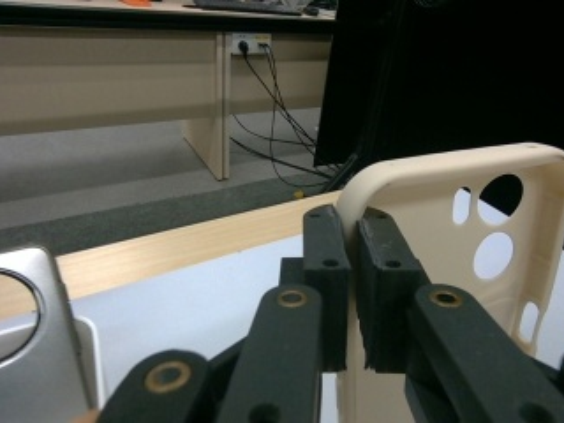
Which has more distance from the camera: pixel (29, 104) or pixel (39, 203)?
pixel (39, 203)
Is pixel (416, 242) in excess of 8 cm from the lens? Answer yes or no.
Yes.
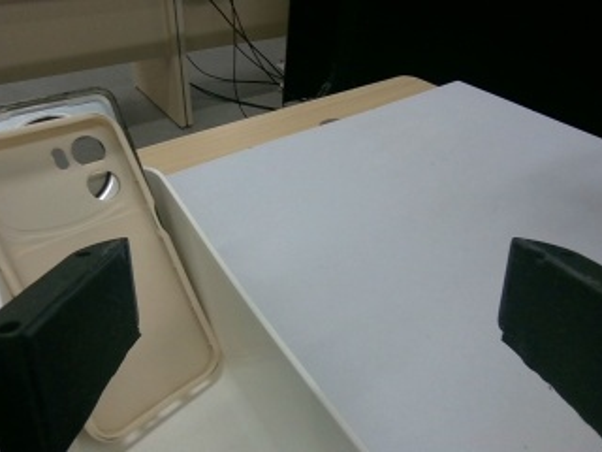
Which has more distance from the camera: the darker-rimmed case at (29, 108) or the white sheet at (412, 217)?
white sheet
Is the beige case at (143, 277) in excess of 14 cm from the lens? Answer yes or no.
Yes.
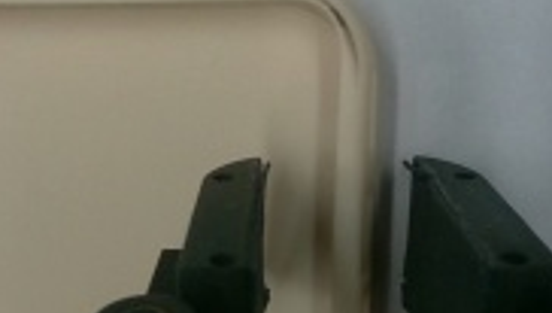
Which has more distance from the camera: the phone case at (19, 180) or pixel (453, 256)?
phone case at (19, 180)
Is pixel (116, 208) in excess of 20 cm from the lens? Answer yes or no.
No.
